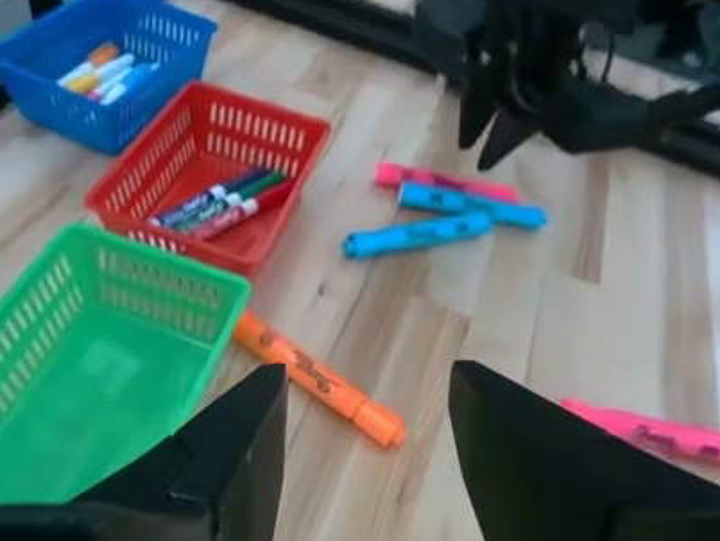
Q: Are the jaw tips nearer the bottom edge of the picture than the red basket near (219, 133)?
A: Yes
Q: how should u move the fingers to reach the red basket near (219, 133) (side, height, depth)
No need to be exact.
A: Left by 90 mm, up by 16 mm, forward by 369 mm
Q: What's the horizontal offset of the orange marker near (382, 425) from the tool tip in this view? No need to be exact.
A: Right by 24 mm
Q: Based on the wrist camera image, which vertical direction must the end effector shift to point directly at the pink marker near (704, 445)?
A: Down
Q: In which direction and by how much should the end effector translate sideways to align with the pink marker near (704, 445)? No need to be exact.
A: Right by 224 mm
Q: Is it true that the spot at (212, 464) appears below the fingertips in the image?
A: Yes
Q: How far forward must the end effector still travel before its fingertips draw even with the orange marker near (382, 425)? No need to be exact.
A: About 185 mm
